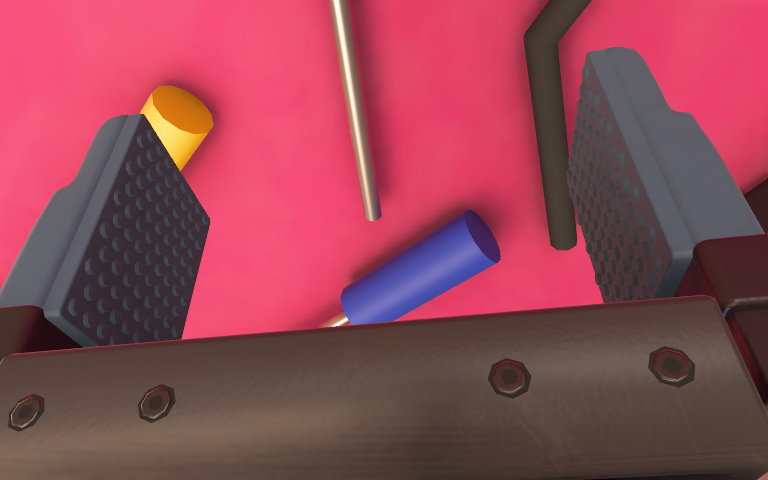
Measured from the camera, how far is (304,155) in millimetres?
304

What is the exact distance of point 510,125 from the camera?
288 mm

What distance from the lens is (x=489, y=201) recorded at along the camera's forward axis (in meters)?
0.32

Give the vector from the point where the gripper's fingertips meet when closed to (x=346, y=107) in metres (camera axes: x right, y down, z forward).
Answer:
(-0.015, -0.043, 0.134)

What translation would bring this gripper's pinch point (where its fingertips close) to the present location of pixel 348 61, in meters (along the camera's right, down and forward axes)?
(-0.013, -0.059, 0.116)

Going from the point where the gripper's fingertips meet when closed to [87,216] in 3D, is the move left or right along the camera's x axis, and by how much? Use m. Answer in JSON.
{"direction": "left", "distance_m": 0.052}

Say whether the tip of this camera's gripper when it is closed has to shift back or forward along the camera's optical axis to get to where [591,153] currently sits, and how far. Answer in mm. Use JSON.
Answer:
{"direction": "back", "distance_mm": 19}

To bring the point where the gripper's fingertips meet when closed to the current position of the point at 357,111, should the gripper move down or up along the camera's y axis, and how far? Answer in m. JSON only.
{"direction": "up", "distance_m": 0.040}

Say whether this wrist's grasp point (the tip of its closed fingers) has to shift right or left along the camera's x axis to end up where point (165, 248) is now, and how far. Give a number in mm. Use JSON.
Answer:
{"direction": "left", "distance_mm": 46}

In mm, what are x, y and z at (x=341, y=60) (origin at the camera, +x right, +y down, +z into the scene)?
(-19, -82, 246)

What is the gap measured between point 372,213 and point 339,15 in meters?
0.11

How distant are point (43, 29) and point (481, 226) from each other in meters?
0.25

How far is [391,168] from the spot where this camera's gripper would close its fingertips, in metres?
0.18

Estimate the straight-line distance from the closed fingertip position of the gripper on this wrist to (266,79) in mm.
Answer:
166

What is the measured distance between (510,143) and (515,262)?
91mm

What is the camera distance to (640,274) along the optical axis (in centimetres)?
9.1

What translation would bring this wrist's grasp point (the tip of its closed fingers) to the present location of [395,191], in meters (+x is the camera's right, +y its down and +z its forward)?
(0.010, -0.007, 0.189)

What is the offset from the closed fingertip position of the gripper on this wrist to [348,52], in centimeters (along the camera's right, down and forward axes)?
(-1.2, -6.2, 11.3)

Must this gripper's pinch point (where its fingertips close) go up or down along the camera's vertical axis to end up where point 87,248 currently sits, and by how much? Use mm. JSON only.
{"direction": "down", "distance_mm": 23}

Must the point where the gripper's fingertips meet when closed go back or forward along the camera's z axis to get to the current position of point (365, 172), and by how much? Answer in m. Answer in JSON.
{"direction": "forward", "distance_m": 0.156}
